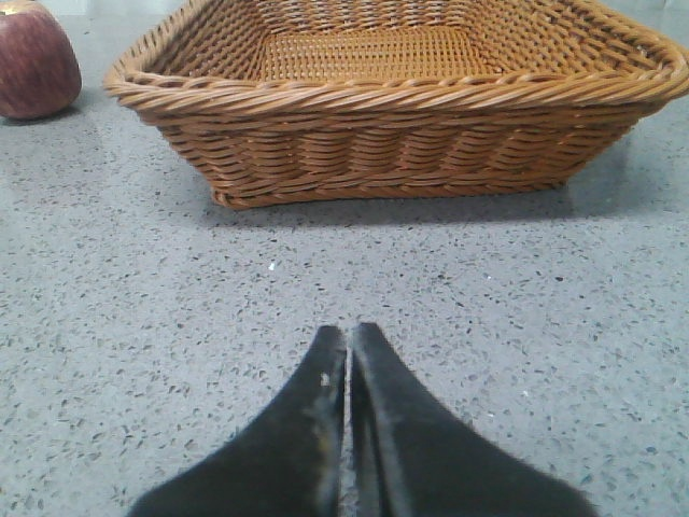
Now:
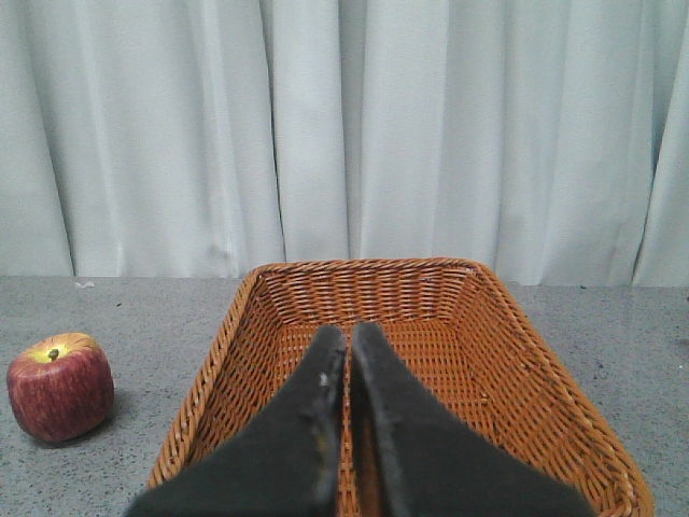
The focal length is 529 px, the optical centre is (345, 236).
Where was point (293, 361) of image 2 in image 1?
[282, 58]
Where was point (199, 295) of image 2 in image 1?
hidden
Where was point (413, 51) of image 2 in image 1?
out of view
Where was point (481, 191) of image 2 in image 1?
out of view
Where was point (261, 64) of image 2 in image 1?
out of view
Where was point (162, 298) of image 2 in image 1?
[134, 28]
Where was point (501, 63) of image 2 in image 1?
out of view
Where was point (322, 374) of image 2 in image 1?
on the gripper
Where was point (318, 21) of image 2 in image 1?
out of view
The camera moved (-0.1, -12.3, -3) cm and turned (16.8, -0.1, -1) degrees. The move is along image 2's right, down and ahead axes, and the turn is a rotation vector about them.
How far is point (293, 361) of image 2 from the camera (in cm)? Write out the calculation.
Match in image 1: (282, 58)
Lens distortion: small
Without the rotation = (282, 58) rotated by (-16.8, 0.1, 1) degrees = (288, 218)
Parallax in y = 218 - 361 = -143 px
Pixels from centre = 218 - 236 = -18 px
Depth = (focal length · move down - pixels from centre · move ahead) / parallax = (529 · (-12.3) - (-18) · (-3)) / (-143) = (-6506.7 - 54) / (-143) = -6560.7 / (-143) = 45.9 cm
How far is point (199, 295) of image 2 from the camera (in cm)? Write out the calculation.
Match in image 1: hidden, so can't triangulate
Depth by eye ≈ 63.6 cm
